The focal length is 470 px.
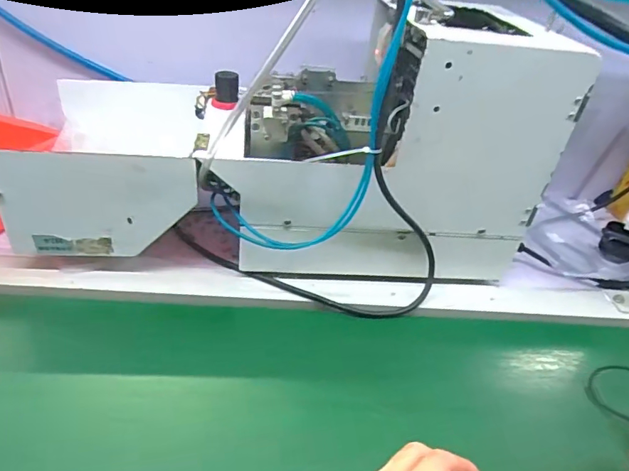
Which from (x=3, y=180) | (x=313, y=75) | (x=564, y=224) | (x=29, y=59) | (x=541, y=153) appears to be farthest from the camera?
(x=564, y=224)

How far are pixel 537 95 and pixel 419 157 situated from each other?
11.8cm

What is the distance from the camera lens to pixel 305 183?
49.1 cm

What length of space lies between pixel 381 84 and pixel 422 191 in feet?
0.443

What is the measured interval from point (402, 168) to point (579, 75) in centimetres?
17.4

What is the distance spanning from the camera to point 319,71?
0.545m

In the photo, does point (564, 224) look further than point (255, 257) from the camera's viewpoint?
Yes

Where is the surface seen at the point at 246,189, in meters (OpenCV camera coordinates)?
(-0.070, -0.047, 0.487)

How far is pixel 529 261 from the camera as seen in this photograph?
0.651 meters

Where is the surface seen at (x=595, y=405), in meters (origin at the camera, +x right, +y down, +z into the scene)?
(0.277, 0.168, 0.473)

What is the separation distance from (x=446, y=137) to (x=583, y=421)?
0.308 metres

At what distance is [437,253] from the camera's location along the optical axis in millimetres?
552

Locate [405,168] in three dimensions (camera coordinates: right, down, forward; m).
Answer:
(0.092, -0.068, 0.489)

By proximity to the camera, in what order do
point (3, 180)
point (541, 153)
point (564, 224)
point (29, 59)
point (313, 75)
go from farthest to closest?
point (564, 224) → point (29, 59) → point (313, 75) → point (541, 153) → point (3, 180)

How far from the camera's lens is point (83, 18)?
0.655 metres

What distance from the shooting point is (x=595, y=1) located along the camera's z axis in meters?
0.234

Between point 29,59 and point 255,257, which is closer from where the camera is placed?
point 255,257

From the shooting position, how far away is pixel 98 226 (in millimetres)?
494

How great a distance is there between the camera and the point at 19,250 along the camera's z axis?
0.496 m

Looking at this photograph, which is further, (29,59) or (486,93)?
(29,59)

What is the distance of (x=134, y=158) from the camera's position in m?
0.456

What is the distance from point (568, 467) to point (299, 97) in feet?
1.460

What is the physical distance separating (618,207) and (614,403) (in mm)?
441
